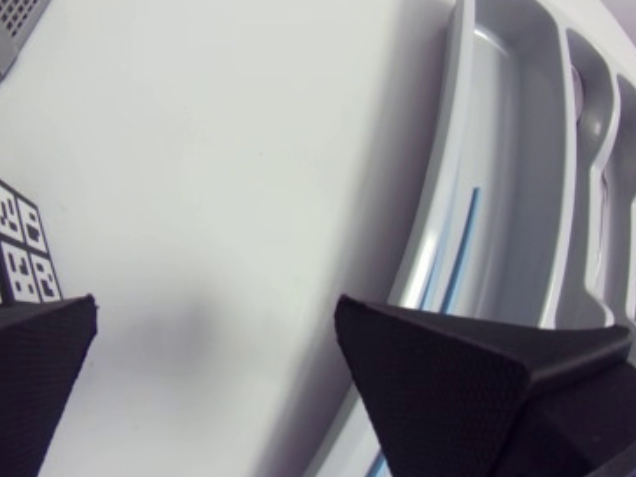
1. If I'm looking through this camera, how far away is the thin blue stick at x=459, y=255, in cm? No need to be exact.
22
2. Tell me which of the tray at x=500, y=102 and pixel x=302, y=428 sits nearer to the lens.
pixel x=302, y=428
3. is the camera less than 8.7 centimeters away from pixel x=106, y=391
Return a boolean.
false
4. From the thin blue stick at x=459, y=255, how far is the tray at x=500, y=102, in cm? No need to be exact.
12
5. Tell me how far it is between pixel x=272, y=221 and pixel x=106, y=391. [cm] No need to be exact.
12
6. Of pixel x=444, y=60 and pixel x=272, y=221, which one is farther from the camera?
pixel x=444, y=60
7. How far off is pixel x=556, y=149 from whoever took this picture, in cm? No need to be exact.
21
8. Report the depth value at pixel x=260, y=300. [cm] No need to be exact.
19
